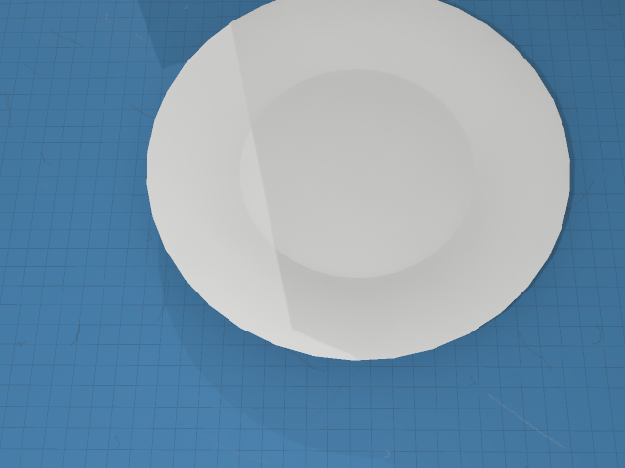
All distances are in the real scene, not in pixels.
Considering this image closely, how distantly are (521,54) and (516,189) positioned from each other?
8.7 centimetres

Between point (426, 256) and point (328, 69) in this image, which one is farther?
point (328, 69)

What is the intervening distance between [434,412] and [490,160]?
0.424ft

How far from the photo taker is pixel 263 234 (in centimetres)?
46.3

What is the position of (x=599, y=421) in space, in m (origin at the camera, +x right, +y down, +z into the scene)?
(0.128, 0.084, 0.427)

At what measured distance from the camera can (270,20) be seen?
0.50m

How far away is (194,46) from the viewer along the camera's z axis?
1.684ft

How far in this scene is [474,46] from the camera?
19.38 inches

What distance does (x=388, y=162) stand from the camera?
478 mm

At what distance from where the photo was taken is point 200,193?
46.5 centimetres

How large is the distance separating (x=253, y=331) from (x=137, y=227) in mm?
86

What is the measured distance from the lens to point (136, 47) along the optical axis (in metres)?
0.51

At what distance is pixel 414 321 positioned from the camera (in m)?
0.43

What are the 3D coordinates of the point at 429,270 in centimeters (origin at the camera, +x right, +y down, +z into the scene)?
(5.5, 1.7, 45.1)

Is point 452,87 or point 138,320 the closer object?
point 138,320

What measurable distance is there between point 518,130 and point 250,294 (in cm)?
15.7

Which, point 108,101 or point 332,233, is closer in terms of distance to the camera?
point 332,233
